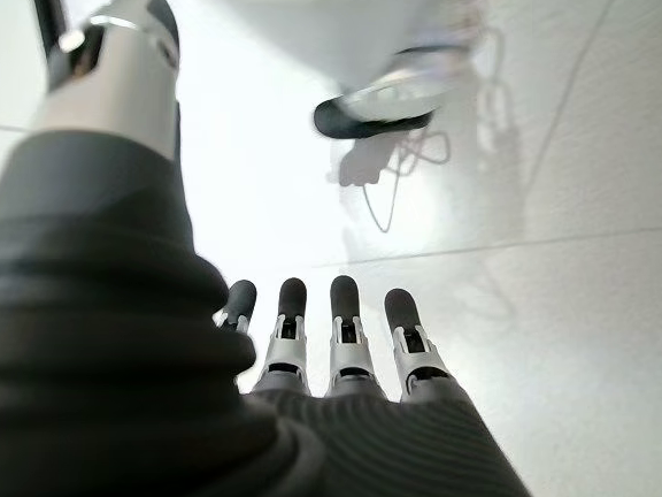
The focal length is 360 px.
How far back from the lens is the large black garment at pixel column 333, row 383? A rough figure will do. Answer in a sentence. I can't see the large black garment here.
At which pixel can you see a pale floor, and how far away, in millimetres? column 583, row 136, 577 millimetres
